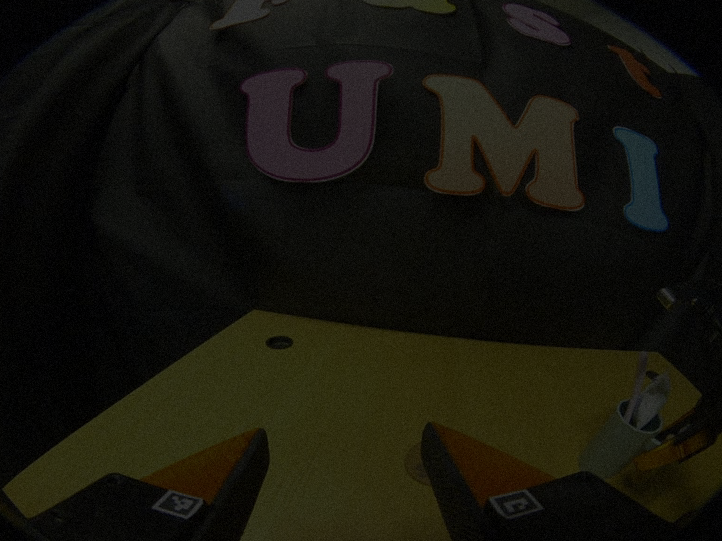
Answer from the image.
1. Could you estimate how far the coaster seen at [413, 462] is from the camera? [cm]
Around 24.9 centimeters
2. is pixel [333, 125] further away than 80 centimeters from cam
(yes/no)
No
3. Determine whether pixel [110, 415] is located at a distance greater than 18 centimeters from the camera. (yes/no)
Yes
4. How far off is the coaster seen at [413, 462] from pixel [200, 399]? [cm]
Around 28.0 centimeters
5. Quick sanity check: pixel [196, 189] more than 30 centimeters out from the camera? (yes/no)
Yes
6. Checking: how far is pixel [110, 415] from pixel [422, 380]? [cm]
Around 45.1 centimeters
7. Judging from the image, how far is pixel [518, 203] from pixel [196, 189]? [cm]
Around 64.9 centimeters
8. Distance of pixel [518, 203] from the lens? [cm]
Around 51.7 centimeters
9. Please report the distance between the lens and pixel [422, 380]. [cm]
Around 41.4 centimeters
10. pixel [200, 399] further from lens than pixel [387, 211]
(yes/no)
No
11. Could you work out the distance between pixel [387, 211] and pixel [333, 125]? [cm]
Around 21.5 centimeters
